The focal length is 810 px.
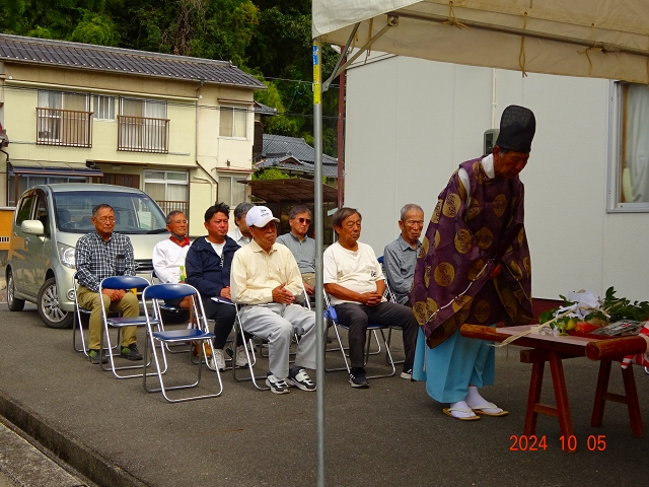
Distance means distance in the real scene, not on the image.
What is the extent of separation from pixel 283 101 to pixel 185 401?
37.2m

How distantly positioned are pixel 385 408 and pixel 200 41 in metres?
33.4

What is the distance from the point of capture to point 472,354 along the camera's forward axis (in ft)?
18.2

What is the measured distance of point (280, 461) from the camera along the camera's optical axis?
4602 mm

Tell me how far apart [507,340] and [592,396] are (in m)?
2.12

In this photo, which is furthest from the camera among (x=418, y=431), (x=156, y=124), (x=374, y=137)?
(x=156, y=124)

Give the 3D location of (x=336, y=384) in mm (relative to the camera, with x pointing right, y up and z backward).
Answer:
(98, -1180, -6836)

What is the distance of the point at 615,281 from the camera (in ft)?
26.8

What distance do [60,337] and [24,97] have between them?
21.1 metres

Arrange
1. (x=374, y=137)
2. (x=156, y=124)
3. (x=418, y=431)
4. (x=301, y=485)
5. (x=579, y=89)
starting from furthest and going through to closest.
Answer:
(x=156, y=124) → (x=374, y=137) → (x=579, y=89) → (x=418, y=431) → (x=301, y=485)

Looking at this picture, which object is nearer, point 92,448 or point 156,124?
point 92,448

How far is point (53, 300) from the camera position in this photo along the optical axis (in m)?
10.2

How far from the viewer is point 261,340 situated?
301 inches

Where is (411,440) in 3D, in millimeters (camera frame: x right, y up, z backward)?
(534, -1215, -5012)

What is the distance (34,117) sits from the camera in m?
28.6

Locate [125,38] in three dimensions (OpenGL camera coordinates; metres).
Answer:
(-9.54, 9.84, -38.97)

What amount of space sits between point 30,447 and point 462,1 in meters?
3.95

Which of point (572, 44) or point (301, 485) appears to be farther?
point (572, 44)

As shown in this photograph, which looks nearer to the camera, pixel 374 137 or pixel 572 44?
pixel 572 44

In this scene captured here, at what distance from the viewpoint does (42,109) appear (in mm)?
28688

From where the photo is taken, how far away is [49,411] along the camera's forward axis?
5863 millimetres

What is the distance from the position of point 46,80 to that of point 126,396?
24576 millimetres

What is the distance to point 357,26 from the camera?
4332 mm
